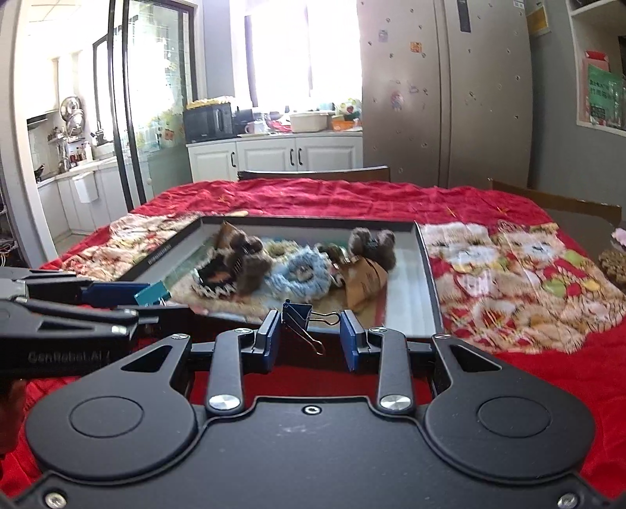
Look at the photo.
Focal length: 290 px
Could you estimate how far pixel 316,79 is from the camera? Use a full sentence.
=> The estimated depth of pixel 316,79 from the camera is 7 feet.
quick q: the dark blue binder clip at 298,314 farther from cam than pixel 79,286?
=> no
I need to know: is pixel 99,128 nearer the camera than pixel 455,368 is?
=> no
pixel 297,152 further than 7.7 feet from cam
=> no
which is nearer, pixel 372,20 or pixel 247,20
Use a full sentence.
=> When pixel 372,20 and pixel 247,20 are compared by distance to the camera, the closer is pixel 372,20.
